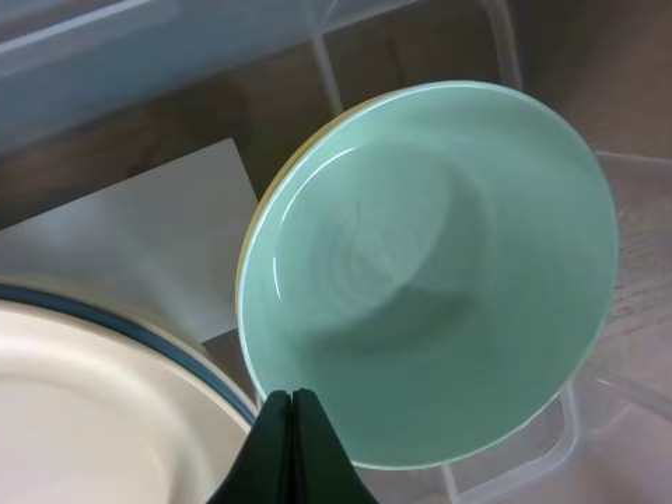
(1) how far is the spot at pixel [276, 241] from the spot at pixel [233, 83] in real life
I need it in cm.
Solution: 6.1 cm
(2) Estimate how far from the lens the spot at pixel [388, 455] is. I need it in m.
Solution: 0.144 m
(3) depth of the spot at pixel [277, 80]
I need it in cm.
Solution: 16.8 cm
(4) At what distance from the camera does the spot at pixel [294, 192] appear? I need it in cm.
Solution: 15.6 cm
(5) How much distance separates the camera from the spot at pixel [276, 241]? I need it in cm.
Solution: 15.8 cm
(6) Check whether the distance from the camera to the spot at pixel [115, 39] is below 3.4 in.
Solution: no
